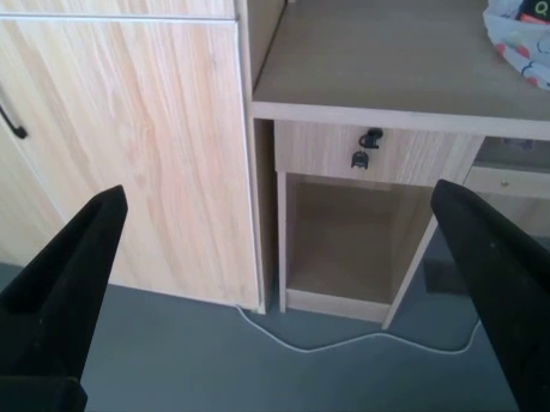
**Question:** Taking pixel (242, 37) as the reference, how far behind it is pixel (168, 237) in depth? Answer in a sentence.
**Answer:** The depth of pixel (168, 237) exceeds that of pixel (242, 37) by 325 millimeters.

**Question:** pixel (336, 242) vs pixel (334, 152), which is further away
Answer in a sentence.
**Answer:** When pixel (336, 242) and pixel (334, 152) are compared by camera distance, the farther is pixel (336, 242).

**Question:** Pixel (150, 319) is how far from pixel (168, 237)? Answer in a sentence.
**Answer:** The direct distance between pixel (168, 237) and pixel (150, 319) works out to 345 millimeters.

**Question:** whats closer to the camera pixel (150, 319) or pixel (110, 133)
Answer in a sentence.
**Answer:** Comparing how far pixel (150, 319) and pixel (110, 133) are from the camera, the nearer is pixel (110, 133).

